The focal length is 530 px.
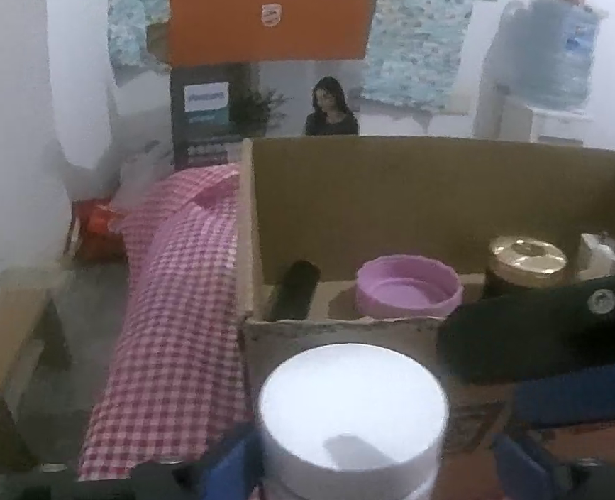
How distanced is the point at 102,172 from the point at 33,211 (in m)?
0.32

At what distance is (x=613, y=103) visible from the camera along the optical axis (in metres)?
1.79

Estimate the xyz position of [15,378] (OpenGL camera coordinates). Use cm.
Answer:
(-47.7, -18.9, -75.2)

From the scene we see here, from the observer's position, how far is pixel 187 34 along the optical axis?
1.01 metres

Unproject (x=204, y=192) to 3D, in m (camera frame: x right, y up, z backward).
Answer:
(-0.099, 0.056, -0.506)

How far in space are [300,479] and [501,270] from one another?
0.26m

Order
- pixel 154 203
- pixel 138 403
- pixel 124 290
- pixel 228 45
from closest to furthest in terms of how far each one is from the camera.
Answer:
pixel 138 403, pixel 154 203, pixel 228 45, pixel 124 290

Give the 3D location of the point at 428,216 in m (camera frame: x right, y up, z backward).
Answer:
(0.085, 0.024, -0.375)

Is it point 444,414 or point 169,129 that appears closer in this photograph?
point 444,414

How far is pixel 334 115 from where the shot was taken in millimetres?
1181

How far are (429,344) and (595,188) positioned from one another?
296mm

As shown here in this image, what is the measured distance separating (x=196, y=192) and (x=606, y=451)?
412mm

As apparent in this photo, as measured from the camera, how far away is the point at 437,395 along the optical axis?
131 mm

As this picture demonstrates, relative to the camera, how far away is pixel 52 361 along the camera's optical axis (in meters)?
0.95

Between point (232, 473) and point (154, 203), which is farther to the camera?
point (154, 203)

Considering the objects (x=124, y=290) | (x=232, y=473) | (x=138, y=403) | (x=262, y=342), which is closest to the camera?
(x=232, y=473)

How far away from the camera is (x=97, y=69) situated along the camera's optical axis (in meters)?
1.49

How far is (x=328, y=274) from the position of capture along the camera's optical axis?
15.15 inches

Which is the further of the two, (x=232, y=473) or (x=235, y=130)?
(x=235, y=130)

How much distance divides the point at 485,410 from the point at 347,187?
208 mm

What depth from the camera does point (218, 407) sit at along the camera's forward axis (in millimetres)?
274

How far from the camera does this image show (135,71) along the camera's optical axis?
1648 millimetres

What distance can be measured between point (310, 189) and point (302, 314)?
84 mm
